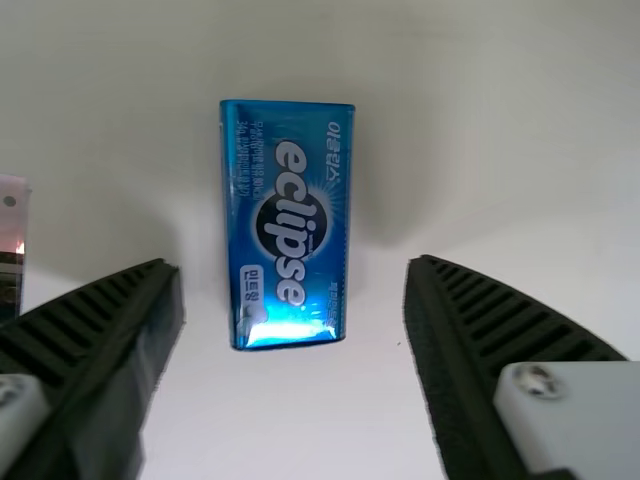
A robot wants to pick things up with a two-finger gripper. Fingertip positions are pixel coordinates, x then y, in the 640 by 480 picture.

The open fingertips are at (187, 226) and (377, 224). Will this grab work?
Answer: Yes

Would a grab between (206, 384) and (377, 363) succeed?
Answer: No

